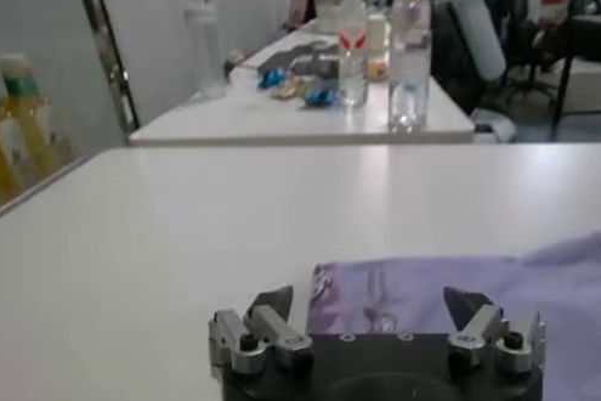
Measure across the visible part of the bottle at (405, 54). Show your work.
Physical size ≈ 6.5 cm
Endpoints: (390, 54), (430, 56)
Apparent size = √((430 - 390)² + (56 - 54)²) = 40 px
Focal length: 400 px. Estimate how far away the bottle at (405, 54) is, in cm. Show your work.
Distance = focal length × physical size / apparent size = 400 × 6.5 / 40 = 65.0 cm
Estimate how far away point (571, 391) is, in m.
0.232
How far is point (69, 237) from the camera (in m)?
0.397
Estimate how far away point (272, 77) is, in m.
0.963
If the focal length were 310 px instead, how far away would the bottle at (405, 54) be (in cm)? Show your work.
Distance = focal length × physical size / apparent size = 310 × 6.5 / 40 = 50.4 cm
